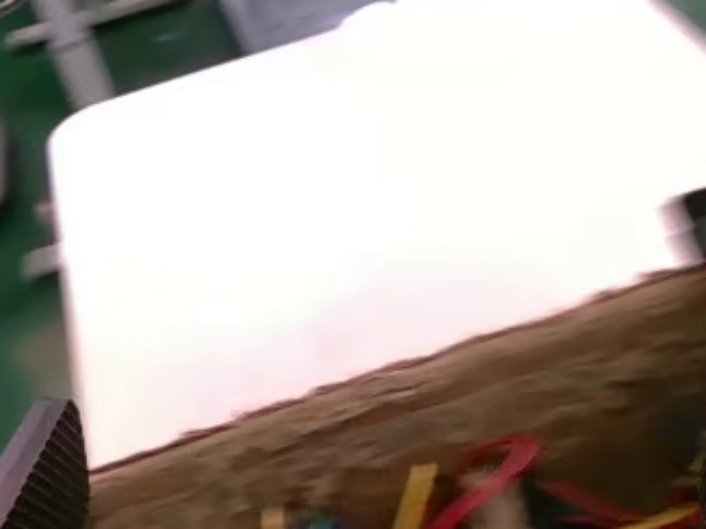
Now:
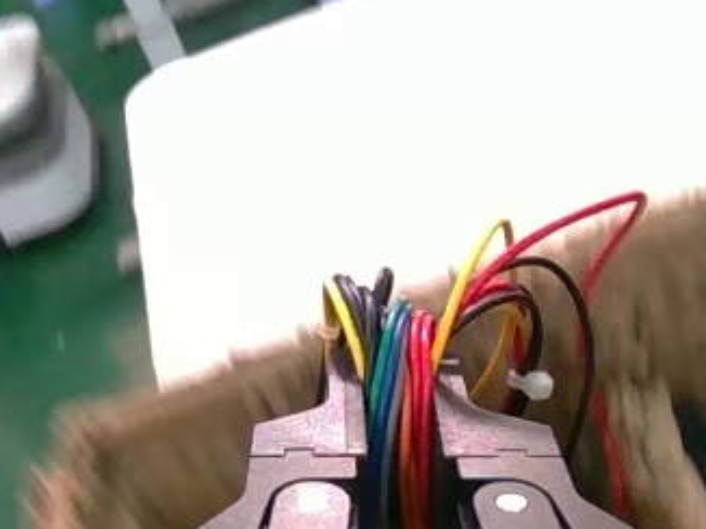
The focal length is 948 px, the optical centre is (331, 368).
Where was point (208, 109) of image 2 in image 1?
[135, 149]
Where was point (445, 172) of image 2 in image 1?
[350, 223]
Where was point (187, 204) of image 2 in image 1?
[109, 238]
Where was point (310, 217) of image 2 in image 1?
[226, 258]
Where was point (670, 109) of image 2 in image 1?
[550, 178]
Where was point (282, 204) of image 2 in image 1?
[200, 244]
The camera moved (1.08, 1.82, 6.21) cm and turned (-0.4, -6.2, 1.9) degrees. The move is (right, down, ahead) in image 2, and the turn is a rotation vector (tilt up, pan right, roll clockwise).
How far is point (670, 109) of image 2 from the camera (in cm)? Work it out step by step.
In image 1: (550, 178)
Lens distortion: small
Corrected for the turn = (550, 178) rotated by (0.4, 6.2, -1.9) degrees = (655, 156)
Shift in y = 156 - 109 = 47 px
Pixels from centre = 156 - 368 = -212 px
Depth = (focal length × move down - pixels from centre × move ahead) / shift = (948 × 1.82 - (-212) × 6.21) / 47 = (1725.36 - (-1316.52)) / 47 = 3041.88 / 47 = 64.7 cm
